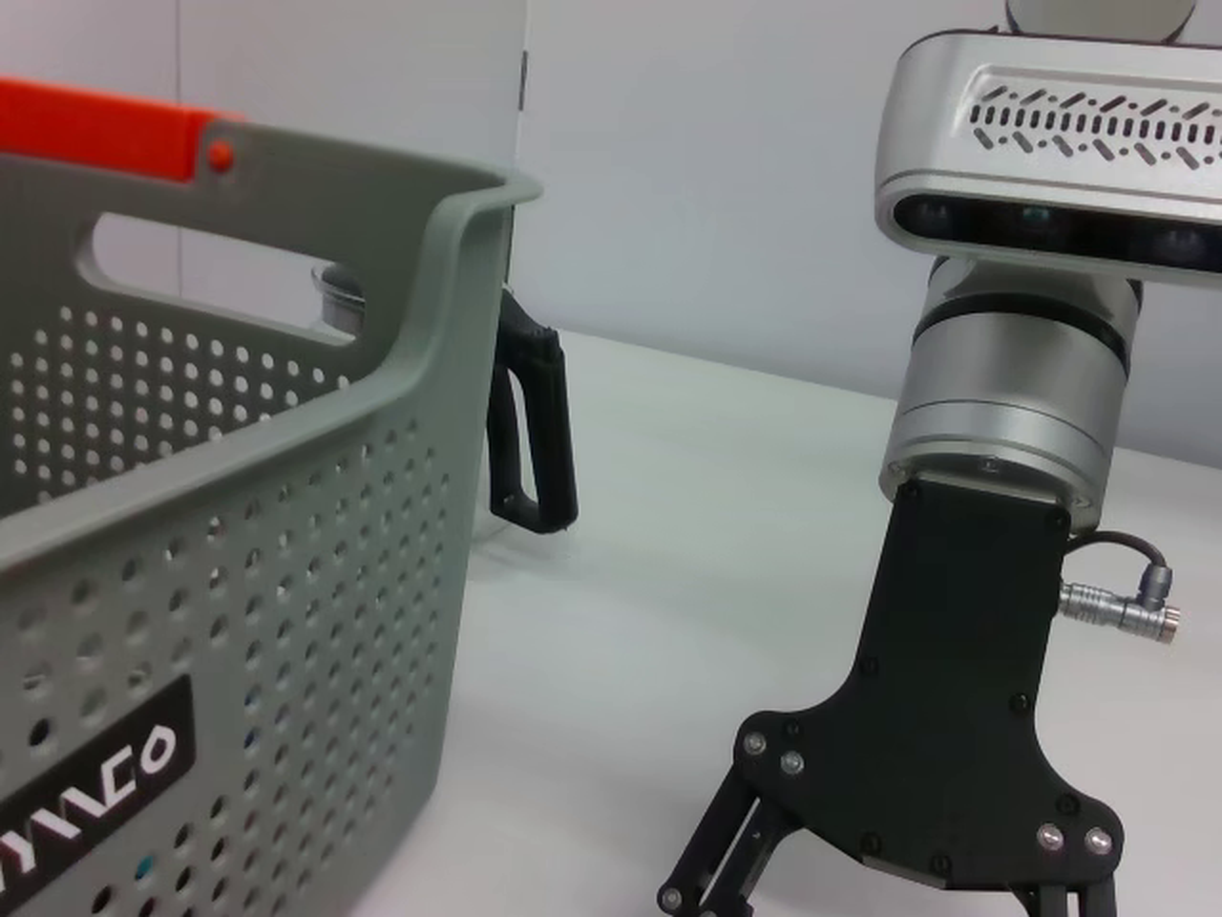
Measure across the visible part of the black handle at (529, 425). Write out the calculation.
True span ≈ 9.7 cm
Edge pixels: (523, 311), (535, 532)
Span in pixels = √((535 - 523)² + (532 - 311)²) = 221 px
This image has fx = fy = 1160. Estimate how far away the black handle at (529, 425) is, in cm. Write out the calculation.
Depth = focal length × true span / span in pixels = 1160 × 9.7 / 221 = 50.9 cm
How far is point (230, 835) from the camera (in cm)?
23.8
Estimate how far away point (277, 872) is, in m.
0.259
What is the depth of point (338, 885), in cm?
29.5
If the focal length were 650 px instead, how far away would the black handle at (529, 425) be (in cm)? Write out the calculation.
Depth = focal length × true span / span in pixels = 650 × 9.7 / 221 = 28.5 cm
